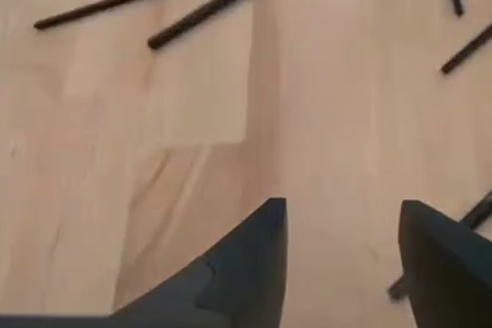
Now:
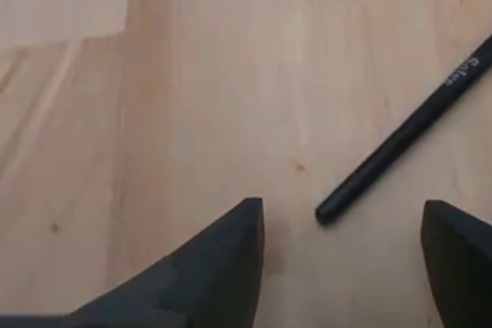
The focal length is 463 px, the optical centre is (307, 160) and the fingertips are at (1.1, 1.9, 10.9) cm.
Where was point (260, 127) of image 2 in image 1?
[346, 222]
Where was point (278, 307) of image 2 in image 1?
out of view
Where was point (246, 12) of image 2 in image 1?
[335, 131]
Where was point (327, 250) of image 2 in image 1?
[396, 319]
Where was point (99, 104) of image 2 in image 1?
[226, 196]
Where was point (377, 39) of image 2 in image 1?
[433, 160]
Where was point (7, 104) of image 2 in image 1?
[159, 191]
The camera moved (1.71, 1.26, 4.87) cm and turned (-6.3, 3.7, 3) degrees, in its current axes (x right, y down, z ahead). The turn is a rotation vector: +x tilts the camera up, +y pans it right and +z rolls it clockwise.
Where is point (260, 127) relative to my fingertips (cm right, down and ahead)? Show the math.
Same point in image 1: (346, 222)
Lens distortion: small
With the camera's turn undone = (346, 222) rotated by (6.3, -3.7, -3) degrees = (318, 169)
Parallax in x = 318 − 260 = 58 px
Pixels from centre = 318 − 307 = 11 px
Depth = (focal length × move right − pixels from centre × move ahead) / parallax = (463 × 1.71 − 11 × 4.87) / 58 = (791.73 − 53.57) / 58 = 738.16 / 58 = 12.7 cm
Right of the camera = (x − centre x) × depth / focal length = (260 − 307) × 12.7 / 463 = -1.3 cm
Down from the camera = (y − centre y) × depth / focal length = (127 − 160) × 12.7 / 463 = -0.9 cm
From the fingertips = (right, down, depth) − fingertips = (-1.3, -0.9, 12.7) − (1.1, 1.9, 10.9) = (-2.4, -2.8, 1.8) cm
Would closing now pinch that exact spot? no
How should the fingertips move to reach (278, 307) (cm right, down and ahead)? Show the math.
Same point in image 1: out of view, so can't triangulate
Estimated depth ≈ 10.8 cm
Right of the camera = (x − centre x) × depth / focal length = (278 − 307) × 10.8 / 463 = -0.7 cm
Down from the camera = (y − centre y) × depth / focal length = (307 − 160) × 10.8 / 463 = 3.4 cm
From the fingertips = (right, down, depth) − fingertips = (-0.7, 3.4, 10.8) − (1.1, 1.9, 10.9) = (-1.8, 1.5, -0.1) cm
Would closing now pinch that exact spot? maybe
